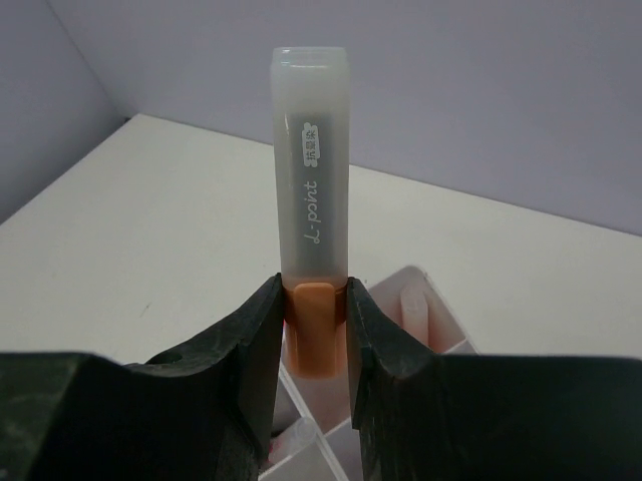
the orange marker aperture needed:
0.9 inches
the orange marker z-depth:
4.3 inches
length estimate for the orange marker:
4.3 inches
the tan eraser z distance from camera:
5.2 inches
